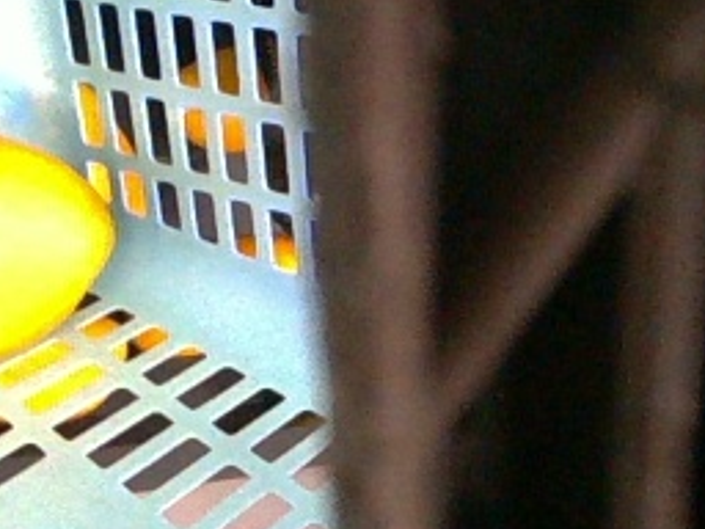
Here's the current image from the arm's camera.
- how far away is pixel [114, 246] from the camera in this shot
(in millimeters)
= 367
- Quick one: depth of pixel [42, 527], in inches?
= 11.2
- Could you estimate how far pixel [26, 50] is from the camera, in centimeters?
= 35.7
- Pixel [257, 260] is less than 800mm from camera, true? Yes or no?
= Yes
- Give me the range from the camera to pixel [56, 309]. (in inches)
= 13.4
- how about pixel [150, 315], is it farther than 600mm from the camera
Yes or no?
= No
